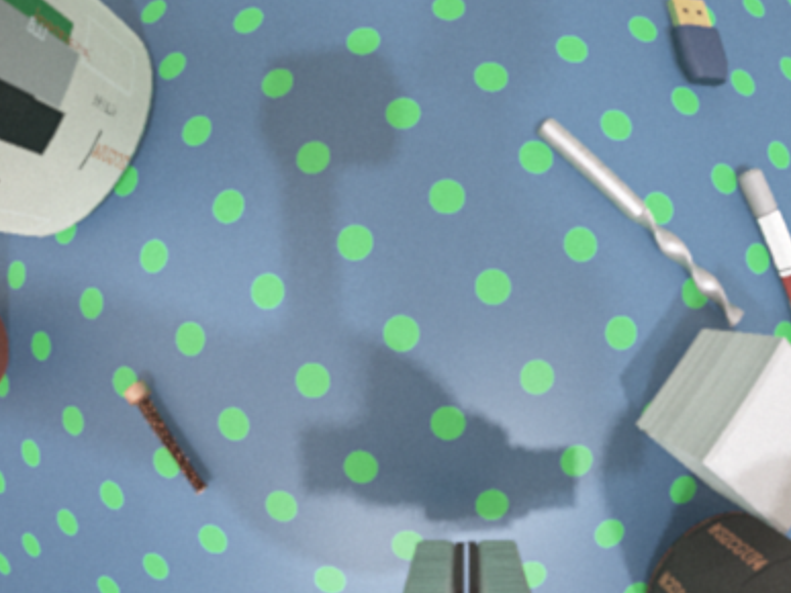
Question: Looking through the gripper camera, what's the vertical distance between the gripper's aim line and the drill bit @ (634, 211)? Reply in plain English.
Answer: It's 3.2 inches up.

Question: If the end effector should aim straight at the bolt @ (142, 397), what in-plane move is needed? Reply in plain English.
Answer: It needs 3.6 inches to the left and 1.4 inches up.

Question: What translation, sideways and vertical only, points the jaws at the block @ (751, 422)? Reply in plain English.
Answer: Move 2.5 inches to the right and 1.6 inches up to align with the block @ (751, 422).

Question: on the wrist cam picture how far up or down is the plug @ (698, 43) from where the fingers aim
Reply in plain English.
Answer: Around 5.4 inches up, I think.

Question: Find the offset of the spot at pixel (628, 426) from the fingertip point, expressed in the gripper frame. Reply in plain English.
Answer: 1.9 inches to the right, 0.9 inches up and 1.2 inches forward in the hand's frame.

